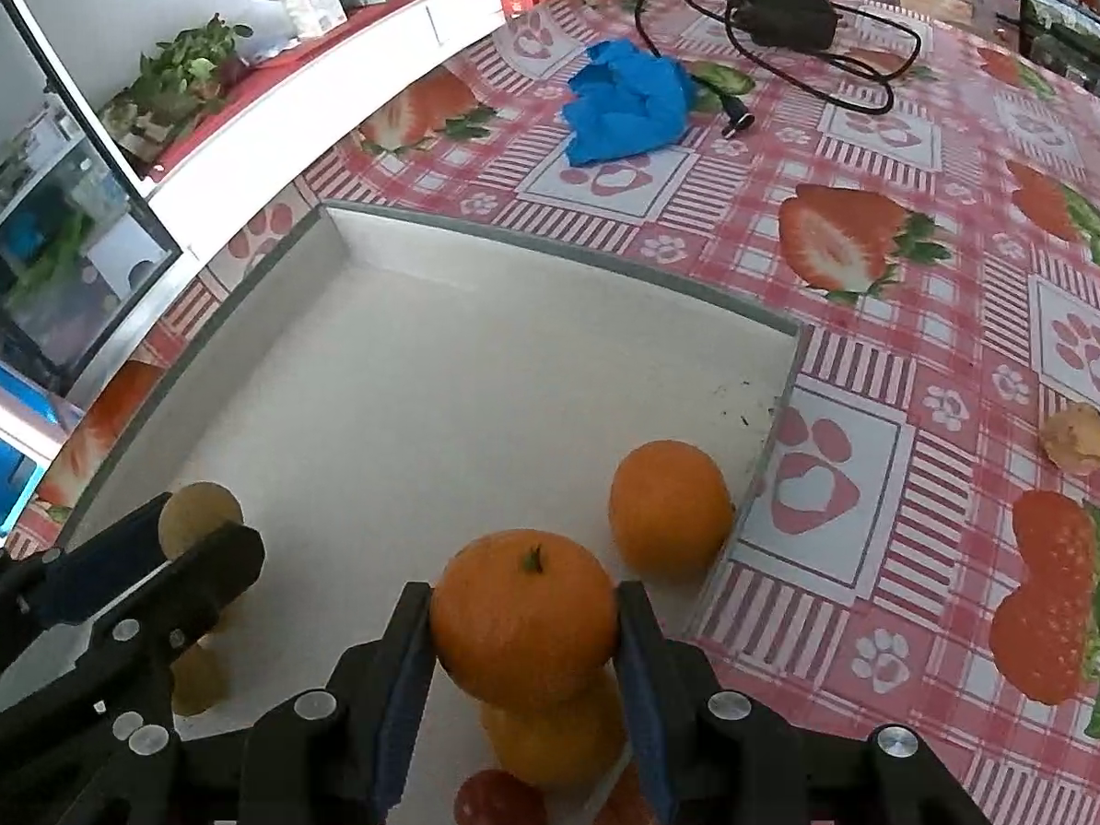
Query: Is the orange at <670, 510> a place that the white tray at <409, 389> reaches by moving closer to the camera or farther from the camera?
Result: closer
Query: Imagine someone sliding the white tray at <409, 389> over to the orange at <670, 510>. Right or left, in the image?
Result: right
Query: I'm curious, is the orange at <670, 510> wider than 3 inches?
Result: no
